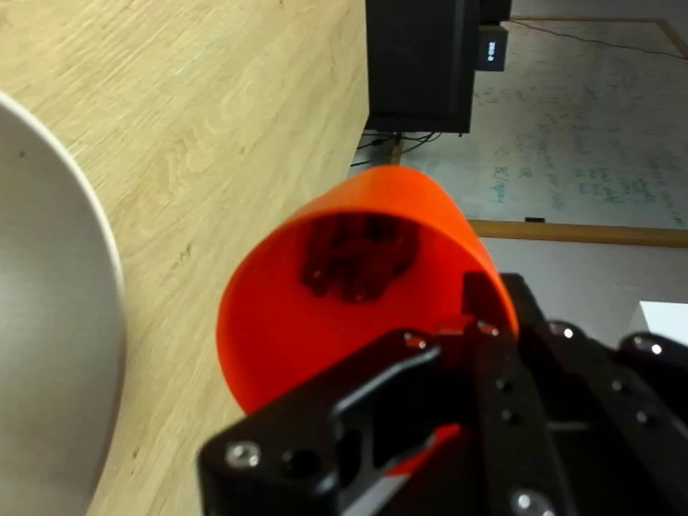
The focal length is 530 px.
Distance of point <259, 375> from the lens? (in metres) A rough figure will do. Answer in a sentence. The distance from the camera to point <259, 375> is 0.17 m.
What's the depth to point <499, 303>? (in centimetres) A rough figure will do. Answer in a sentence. The camera sees point <499, 303> at a depth of 14 cm.
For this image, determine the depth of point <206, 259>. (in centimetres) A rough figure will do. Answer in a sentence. In this image, the depth of point <206, 259> is roughly 44 cm.
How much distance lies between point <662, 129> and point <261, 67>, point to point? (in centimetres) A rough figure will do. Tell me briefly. Straight-line distance, point <662, 129> to point <261, 67>: 164 cm.
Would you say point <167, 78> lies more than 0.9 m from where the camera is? No
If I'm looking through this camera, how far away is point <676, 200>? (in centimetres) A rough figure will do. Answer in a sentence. Point <676, 200> sits 140 cm from the camera.
